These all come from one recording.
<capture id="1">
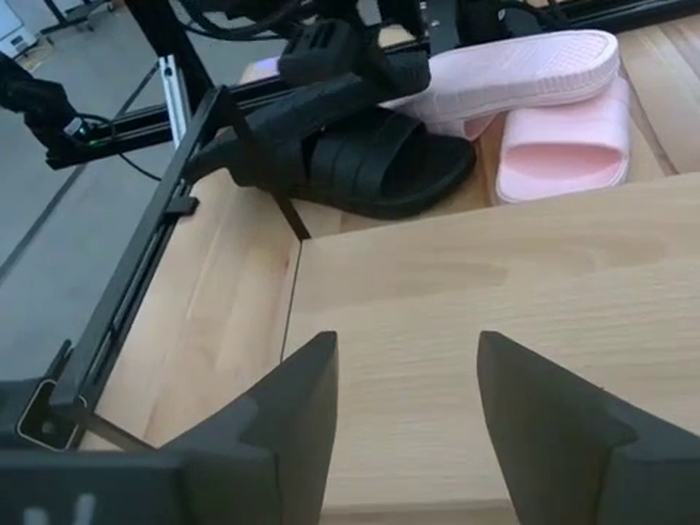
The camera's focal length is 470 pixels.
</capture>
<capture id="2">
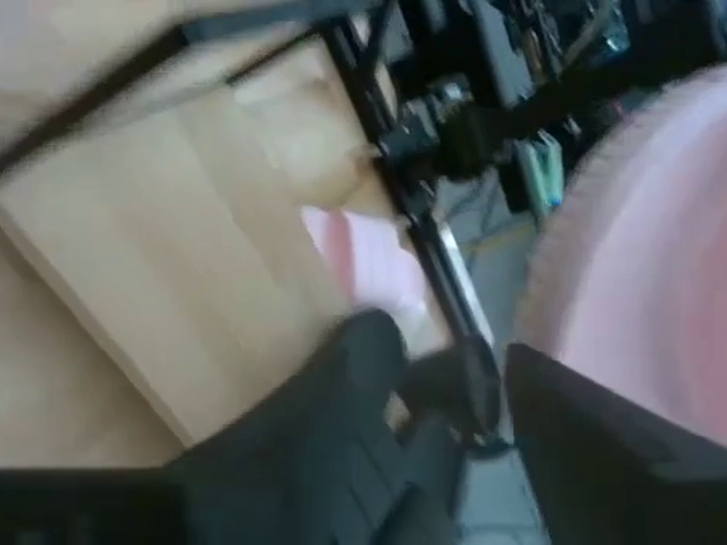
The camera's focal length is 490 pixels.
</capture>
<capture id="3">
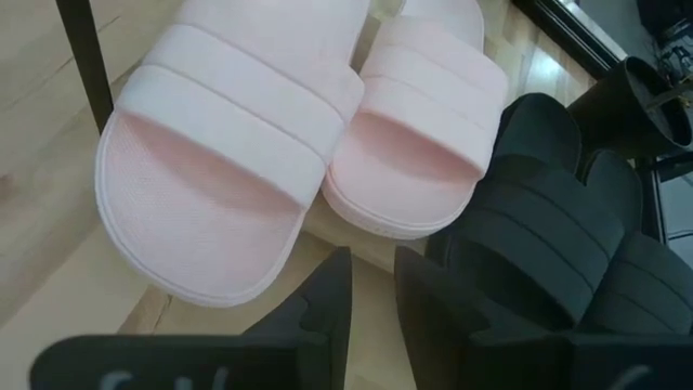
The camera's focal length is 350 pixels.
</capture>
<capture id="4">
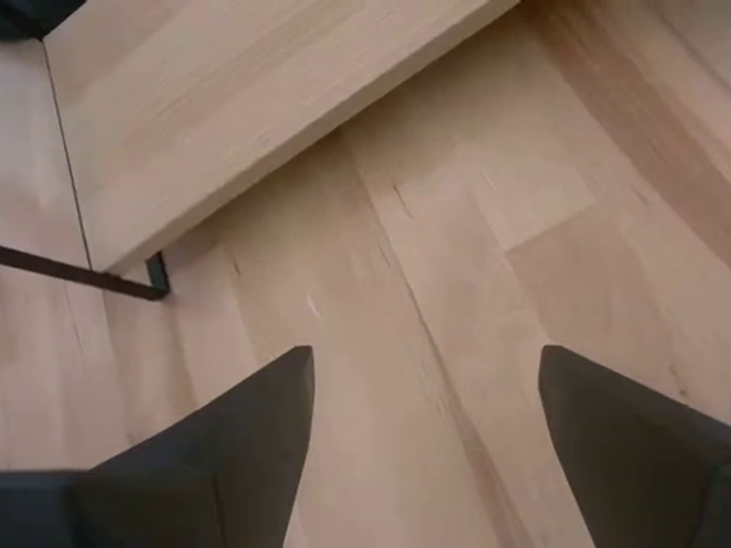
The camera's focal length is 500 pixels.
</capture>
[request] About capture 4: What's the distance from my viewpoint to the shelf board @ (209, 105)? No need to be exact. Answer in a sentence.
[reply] Seen from the camera, the shelf board @ (209, 105) lies at a depth of 26 cm.
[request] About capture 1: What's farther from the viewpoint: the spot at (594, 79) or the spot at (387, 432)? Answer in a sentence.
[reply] As for the spot at (594, 79) and the spot at (387, 432), the farther away is the spot at (594, 79).
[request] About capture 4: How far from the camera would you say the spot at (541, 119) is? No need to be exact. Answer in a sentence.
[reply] The range from the camera to the spot at (541, 119) is 23 cm.
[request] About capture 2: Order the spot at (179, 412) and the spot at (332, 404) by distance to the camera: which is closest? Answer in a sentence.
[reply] From the camera's viewpoint, the closer of the spot at (179, 412) and the spot at (332, 404) is the spot at (332, 404).
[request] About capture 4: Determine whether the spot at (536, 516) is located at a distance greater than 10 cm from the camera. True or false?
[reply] True
